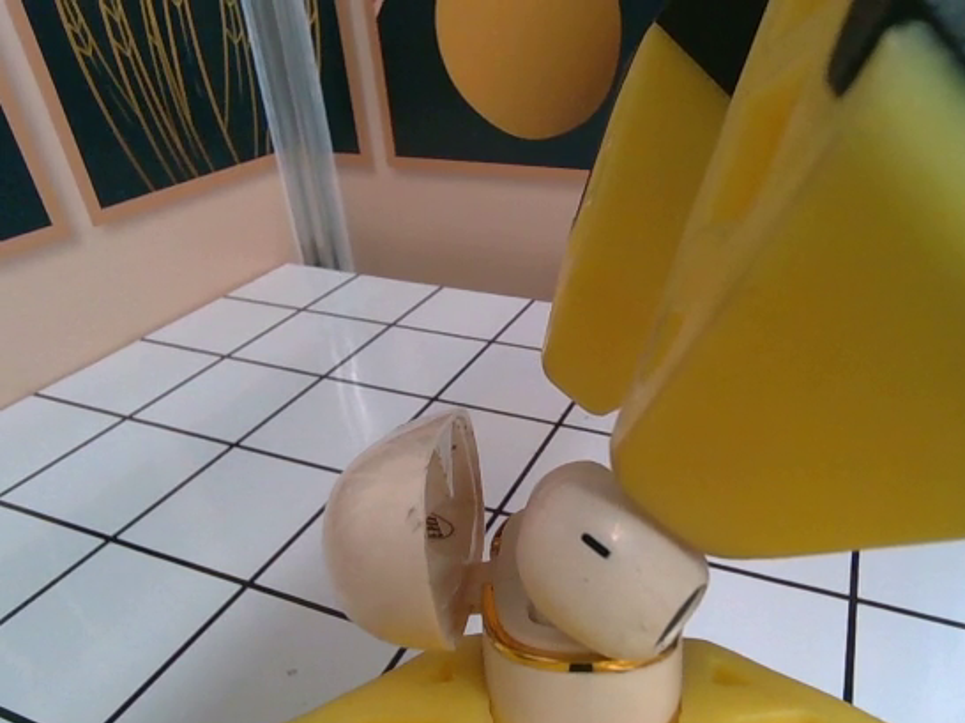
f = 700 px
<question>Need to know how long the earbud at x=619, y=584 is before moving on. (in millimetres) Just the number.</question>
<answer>19</answer>
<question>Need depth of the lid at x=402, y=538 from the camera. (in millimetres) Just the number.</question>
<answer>66</answer>
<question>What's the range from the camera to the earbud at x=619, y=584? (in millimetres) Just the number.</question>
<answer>61</answer>
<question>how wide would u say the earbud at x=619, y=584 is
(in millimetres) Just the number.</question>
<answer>13</answer>
